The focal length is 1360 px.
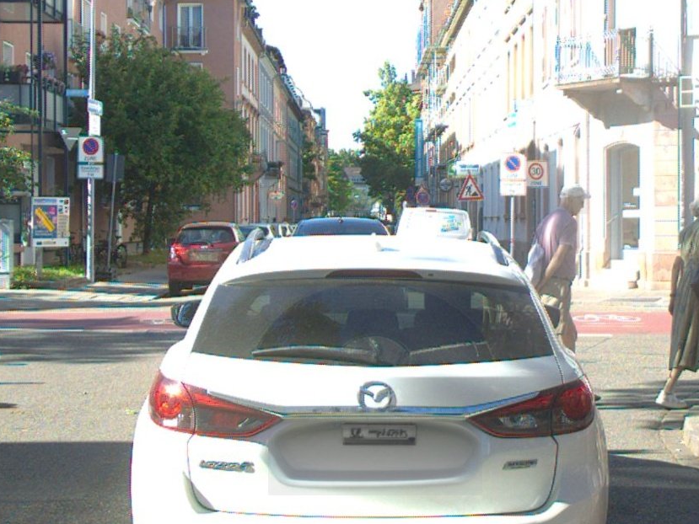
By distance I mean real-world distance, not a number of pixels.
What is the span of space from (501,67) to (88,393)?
3944 cm

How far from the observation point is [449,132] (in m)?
78.0

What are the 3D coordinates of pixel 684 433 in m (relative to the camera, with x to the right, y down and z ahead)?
(2.50, 1.22, 10.08)

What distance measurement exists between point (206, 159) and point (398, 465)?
3897cm

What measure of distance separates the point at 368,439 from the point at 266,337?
503 mm

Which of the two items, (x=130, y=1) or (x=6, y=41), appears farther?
(x=130, y=1)

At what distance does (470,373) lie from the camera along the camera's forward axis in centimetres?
455

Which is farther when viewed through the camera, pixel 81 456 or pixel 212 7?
pixel 212 7

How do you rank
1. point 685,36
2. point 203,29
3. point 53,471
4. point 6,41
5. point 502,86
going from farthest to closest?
point 203,29 > point 502,86 > point 6,41 > point 685,36 > point 53,471

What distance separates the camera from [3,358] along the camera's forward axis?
1461 centimetres

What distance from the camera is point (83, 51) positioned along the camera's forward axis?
43754mm

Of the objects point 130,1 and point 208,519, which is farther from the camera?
point 130,1

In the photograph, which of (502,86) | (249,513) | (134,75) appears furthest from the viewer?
(502,86)

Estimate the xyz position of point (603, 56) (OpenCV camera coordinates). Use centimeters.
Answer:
(560, -432, 2967)

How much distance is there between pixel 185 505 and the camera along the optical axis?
4.58m

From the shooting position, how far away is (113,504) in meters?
7.60

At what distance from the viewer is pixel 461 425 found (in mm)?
4553

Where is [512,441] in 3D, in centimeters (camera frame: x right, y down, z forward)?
(54, 57, 453)

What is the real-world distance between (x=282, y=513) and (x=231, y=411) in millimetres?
368

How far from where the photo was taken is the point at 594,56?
29714mm

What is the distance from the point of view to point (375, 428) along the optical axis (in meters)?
4.57

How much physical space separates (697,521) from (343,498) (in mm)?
3240

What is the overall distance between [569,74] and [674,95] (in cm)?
237
